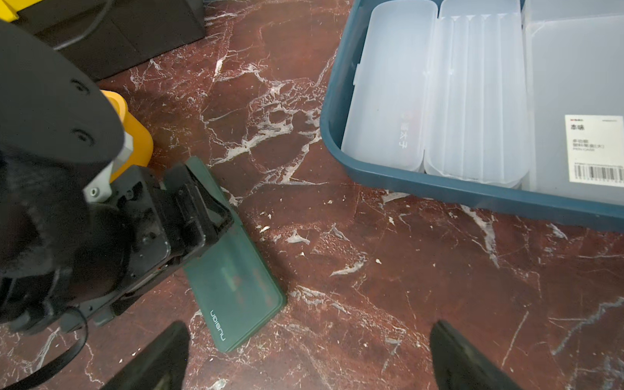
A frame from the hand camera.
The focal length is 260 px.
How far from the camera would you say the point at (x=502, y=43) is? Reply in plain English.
The range from the camera to the point at (x=502, y=43) is 25 centimetres.
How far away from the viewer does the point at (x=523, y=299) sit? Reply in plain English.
The range from the camera to the point at (x=523, y=299) is 22 centimetres.
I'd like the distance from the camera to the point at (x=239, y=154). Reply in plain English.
The estimated depth of the point at (x=239, y=154) from the camera is 33 centimetres.
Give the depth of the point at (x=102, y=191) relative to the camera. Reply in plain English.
Looking through the camera, the point at (x=102, y=191) is about 17 centimetres away.
